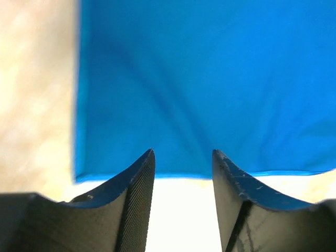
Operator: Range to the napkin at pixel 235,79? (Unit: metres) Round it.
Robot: 0.27 metres.
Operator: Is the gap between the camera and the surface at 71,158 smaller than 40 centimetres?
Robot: Yes.
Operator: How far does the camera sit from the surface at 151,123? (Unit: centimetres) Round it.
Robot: 25 centimetres.
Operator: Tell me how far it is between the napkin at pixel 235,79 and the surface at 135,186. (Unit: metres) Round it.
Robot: 0.22 metres.
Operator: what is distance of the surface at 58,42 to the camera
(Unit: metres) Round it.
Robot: 0.20 metres.
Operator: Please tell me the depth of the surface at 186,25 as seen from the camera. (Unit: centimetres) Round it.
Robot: 23 centimetres.
